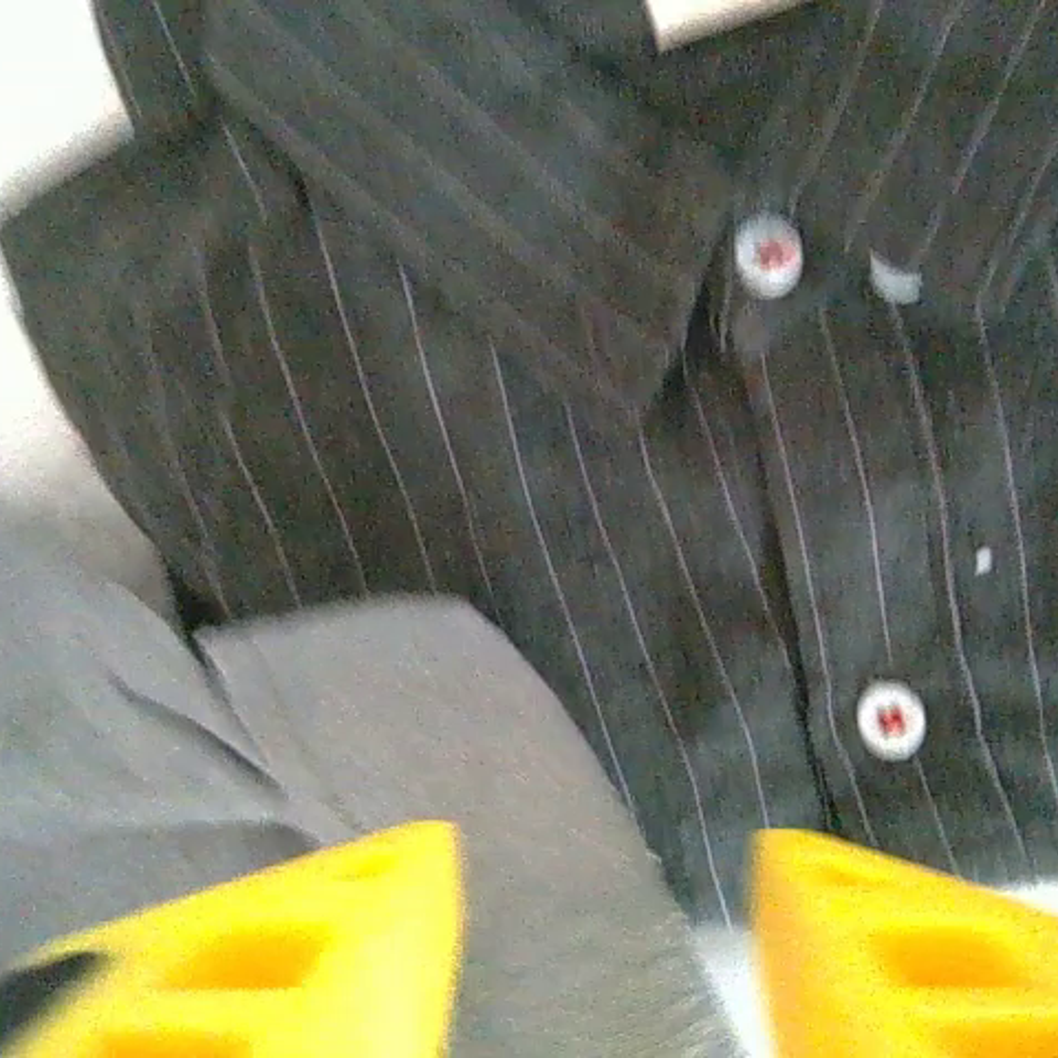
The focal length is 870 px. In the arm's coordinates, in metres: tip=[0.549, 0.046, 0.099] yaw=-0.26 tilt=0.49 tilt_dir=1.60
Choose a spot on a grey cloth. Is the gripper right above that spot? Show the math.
Grey cloth: at (340, 728)
Spot straight below the gripper: (655, 764)
Offset right in the image ≈ -0.045 m
Offset up in the image ≈ 0.008 m
Image right, in the arm's axes = (cos(yaw), sin(yaw)) = (cos(-0.26), sin(-0.26)) = (0.966, -0.257)
Image up, in the arm's axes = (-sin(yaw), cos(yaw)) = (0.257, 0.966)
Move = offset right * image right + offset up * image up = -0.045 * (0.966, -0.257) + 0.008 * (0.257, 0.966) = (-0.041, 0.019) m
New position = tip + move = (0.549, 0.046) + (-0.041, 0.019) = (0.508, 0.065) m
Distance to move = sqrt((-0.041)^2 + 0.019^2) = 0.045 m
Lined up (within 0.02 m)? 0.045 >= 0.02, so no
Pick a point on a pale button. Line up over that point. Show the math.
Pale button: at (889, 710)
Spot straight below the gripper: (655, 764)
Offset right in the image ≈ 0.039 m
Offset up in the image ≈ 0.008 m
Image right, in the arm's axes = (cos(yaw), sin(yaw)) = (cos(-0.26), sin(-0.26)) = (0.966, -0.257)
Image up, in the arm's axes = (-sin(yaw), cos(yaw)) = (0.257, 0.966)
Move = offset right * image right + offset up * image up = 0.039 * (0.966, -0.257) + 0.008 * (0.257, 0.966) = (0.040, -0.002) m
New position = tip + move = (0.549, 0.046) + (0.040, -0.002) = (0.589, 0.044) m
Distance to move = sqrt(0.040^2 + (-0.002)^2) = 0.040 m
Lined up before the move (within 0.02 m)? 0.040 >= 0.02, so no
